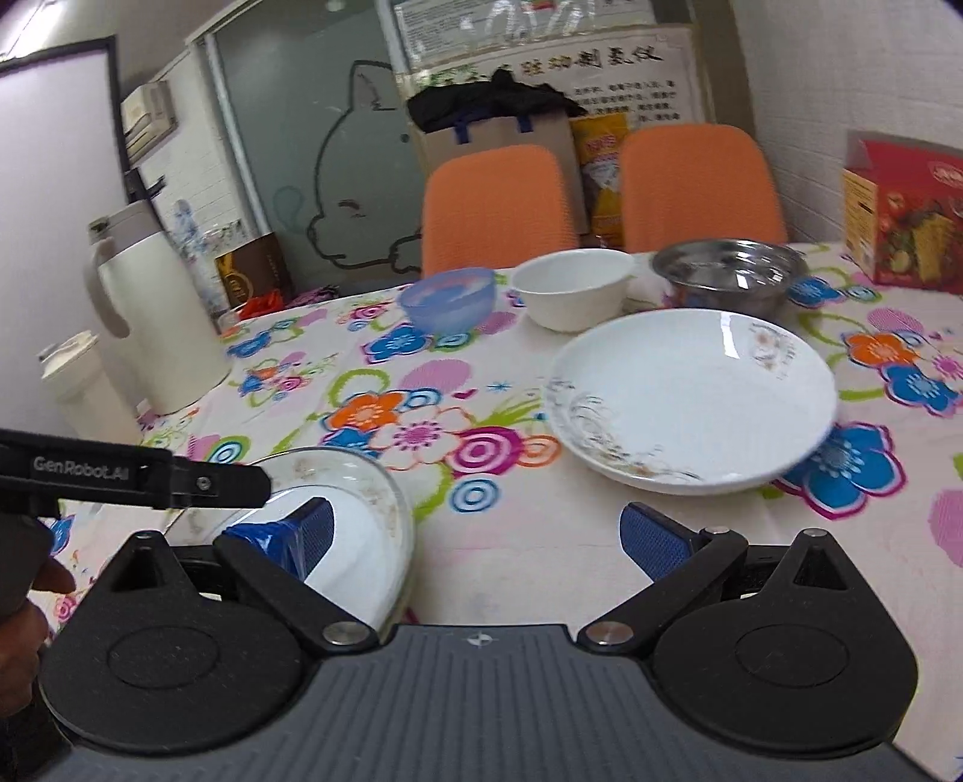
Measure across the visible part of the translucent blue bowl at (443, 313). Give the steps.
True size: about 8.6 cm
Edge pixels: (404, 310), (495, 295)
Apparent size = sqrt((495 - 404)^2 + (310 - 295)^2) = 92 px
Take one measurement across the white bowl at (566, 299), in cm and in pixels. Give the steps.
True size: about 8.8 cm
Edge pixels: (521, 296), (627, 285)
Apparent size = sqrt((627 - 521)^2 + (296 - 285)^2) = 107 px
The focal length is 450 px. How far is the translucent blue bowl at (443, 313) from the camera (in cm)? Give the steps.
Depth = focal length * true size / apparent size = 450 * 8.6 / 92 = 42.1 cm
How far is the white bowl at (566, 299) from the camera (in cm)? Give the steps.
Depth = focal length * true size / apparent size = 450 * 8.8 / 107 = 37.0 cm
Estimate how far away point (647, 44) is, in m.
0.967
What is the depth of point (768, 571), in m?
0.077
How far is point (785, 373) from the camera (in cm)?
23.8
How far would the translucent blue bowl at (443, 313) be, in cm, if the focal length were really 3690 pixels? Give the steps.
Depth = focal length * true size / apparent size = 3690 * 8.6 / 92 = 344.9 cm
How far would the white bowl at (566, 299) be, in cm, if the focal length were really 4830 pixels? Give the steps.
Depth = focal length * true size / apparent size = 4830 * 8.8 / 107 = 397.2 cm
